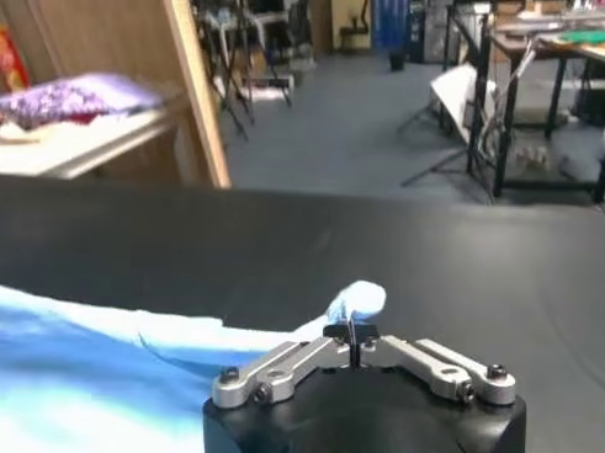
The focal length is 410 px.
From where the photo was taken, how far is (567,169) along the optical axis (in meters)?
2.32

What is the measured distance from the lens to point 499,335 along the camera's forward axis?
294 millimetres

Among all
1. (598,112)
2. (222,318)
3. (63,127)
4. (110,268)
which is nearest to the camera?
(222,318)

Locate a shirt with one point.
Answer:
(356, 299)

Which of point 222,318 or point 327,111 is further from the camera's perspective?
point 327,111

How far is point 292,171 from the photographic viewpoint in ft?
9.02

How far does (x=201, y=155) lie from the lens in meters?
1.12

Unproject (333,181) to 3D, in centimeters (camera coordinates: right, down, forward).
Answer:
(19.6, -28.0, 254.0)

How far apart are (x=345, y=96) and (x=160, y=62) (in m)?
3.24

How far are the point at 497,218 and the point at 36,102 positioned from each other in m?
0.93

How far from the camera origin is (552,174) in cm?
228.5

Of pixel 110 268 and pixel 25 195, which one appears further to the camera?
pixel 25 195

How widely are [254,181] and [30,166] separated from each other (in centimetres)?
192.2

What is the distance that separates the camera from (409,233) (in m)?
0.43

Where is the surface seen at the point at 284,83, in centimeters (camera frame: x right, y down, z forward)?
(-20.5, -165.1, 472.2)

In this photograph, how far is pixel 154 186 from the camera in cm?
60.9

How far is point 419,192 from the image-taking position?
226.8cm

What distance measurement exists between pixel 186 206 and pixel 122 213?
0.08 metres
